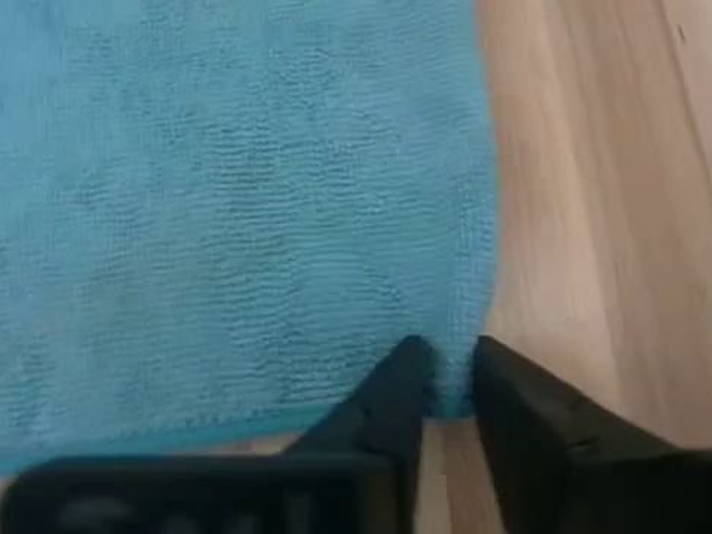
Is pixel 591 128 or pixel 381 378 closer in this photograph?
pixel 381 378

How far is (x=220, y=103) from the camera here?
5.09 inches

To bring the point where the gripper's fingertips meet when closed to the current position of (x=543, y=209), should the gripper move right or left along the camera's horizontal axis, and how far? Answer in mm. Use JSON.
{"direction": "right", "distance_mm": 27}

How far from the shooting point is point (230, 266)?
12.0 centimetres

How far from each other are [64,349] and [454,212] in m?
0.099

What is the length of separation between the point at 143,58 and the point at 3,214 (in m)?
0.053

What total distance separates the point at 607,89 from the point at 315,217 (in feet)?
0.280

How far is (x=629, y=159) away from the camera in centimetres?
11.8

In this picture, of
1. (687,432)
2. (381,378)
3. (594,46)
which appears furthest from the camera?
(594,46)

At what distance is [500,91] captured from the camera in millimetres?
126

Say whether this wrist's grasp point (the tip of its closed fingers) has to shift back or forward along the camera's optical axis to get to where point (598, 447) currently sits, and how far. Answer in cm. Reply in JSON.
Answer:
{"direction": "back", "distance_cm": 5.1}

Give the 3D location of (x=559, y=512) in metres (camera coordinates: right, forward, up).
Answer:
(0.026, 0.058, -0.031)

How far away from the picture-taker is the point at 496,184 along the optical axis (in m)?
0.119

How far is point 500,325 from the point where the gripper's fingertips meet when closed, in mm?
16

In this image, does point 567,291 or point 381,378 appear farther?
point 567,291

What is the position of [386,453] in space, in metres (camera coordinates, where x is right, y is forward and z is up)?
(0.004, 0.057, -0.022)

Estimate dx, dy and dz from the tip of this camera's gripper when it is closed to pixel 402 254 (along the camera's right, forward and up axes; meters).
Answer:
(-0.009, 0.009, 0.022)

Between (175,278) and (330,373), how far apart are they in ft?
0.146

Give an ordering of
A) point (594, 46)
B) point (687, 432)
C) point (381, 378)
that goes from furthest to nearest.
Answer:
point (594, 46) → point (687, 432) → point (381, 378)

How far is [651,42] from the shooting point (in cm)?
12.5

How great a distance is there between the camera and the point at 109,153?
0.129 meters

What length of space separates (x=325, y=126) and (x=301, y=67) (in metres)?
0.019

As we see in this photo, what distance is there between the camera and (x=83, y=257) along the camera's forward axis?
12.4 cm

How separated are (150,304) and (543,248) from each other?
9.7 cm

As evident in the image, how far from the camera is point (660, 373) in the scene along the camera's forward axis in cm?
10.6

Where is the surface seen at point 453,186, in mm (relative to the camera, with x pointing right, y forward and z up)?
(25, 120, 20)

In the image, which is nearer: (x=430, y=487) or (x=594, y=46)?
(x=430, y=487)
